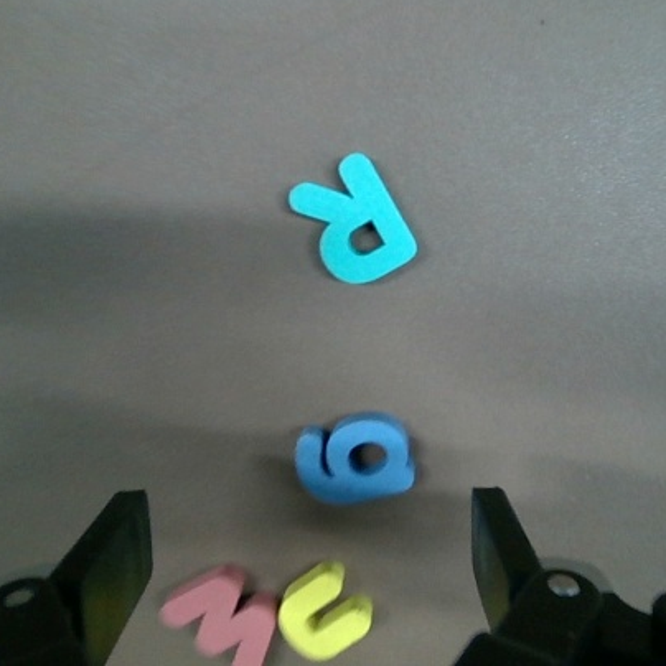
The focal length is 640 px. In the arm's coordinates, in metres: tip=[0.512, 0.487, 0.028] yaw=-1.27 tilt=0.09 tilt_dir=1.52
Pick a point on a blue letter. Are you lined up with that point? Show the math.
Blue letter: at (353, 459)
Where the gripper would land: (322, 469)
Gap right in the image ≈ 0.009 m
Gap up in the image ≈ 0.000 m
Image right, in the arm's axes = (cos(yaw), sin(yaw)) = (cos(-1.27), sin(-1.27)) = (0.296, -0.955)
Image up, in the arm's axes = (-sin(yaw), cos(yaw)) = (0.955, 0.296)
Move = gap right * image right + gap up * image up = 0.009 * (0.296, -0.955) + 0.000 * (0.955, 0.296) = (0.003, -0.009) m
New position = tip + move = (0.512, 0.487) + (0.003, -0.009) = (0.515, 0.478) m
Length of the move = sqrt(0.003^2 + (-0.009)^2) = 0.009 m
Lined up (within 0.02 m)? 0.009 < 0.02, so yes
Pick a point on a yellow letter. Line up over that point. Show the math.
Yellow letter: at (323, 612)
Where the gripper would land: (322, 469)
Gap right in the image ≈ -0.002 m
Gap up in the image ≈ -0.049 m
Image right, in the arm's axes = (cos(yaw), sin(yaw)) = (cos(-1.27), sin(-1.27)) = (0.296, -0.955)
Image up, in the arm's axes = (-sin(yaw), cos(yaw)) = (0.955, 0.296)
Move = gap right * image right + gap up * image up = -0.002 * (0.296, -0.955) + (-0.049) * (0.955, 0.296) = (-0.047, -0.013) m
New position = tip + move = (0.512, 0.487) + (-0.047, -0.013) = (0.465, 0.474) m
Length of the move = sqrt((-0.047)^2 + (-0.013)^2) = 0.049 m
Lined up already (within 0.02 m)? 0.049 >= 0.02, so no
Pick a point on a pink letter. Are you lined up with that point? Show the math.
Pink letter: at (223, 617)
Where the gripper would land: (322, 469)
Gap right in the image ≈ -0.032 m
Gap up in the image ≈ -0.048 m
Image right, in the arm's axes = (cos(yaw), sin(yaw)) = (cos(-1.27), sin(-1.27)) = (0.296, -0.955)
Image up, in the arm's axes = (-sin(yaw), cos(yaw)) = (0.955, 0.296)
Move = gap right * image right + gap up * image up = -0.032 * (0.296, -0.955) + (-0.048) * (0.955, 0.296) = (-0.055, 0.016) m
New position = tip + move = (0.512, 0.487) + (-0.055, 0.016) = (0.457, 0.503) m
Length of the move = sqrt((-0.055)^2 + 0.016^2) = 0.057 m
Lined up (within 0.02 m)? 0.057 >= 0.02, so no
